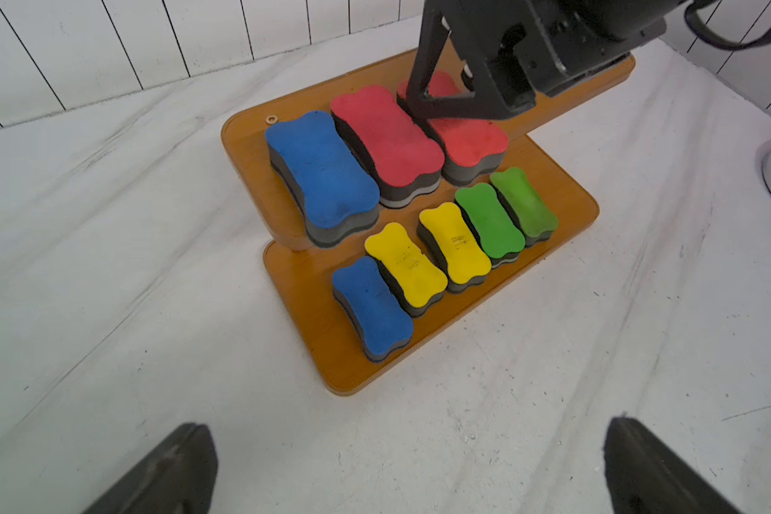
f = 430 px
Q: open gripper how much for the red eraser at [398, 154]? Give it in millimetres.
A: 36 millimeters.
Q: What's the distance from my viewpoint to the blue eraser at [382, 321]? Give it in millimetres.
A: 305 millimeters.
Q: Whats the length of the red eraser at [398, 154]
Give it in millimetres.
A: 67 millimeters.
Q: Can you estimate how wide the blue eraser at [382, 321] actually is? Give it in millimetres.
A: 35 millimeters.
Q: How long is the blue eraser at [382, 321] please? Give it in millimetres.
A: 66 millimeters.
Q: From this vantage point, how far off is the red eraser at [398, 154]? Give it in millimetres.
A: 218 millimeters.
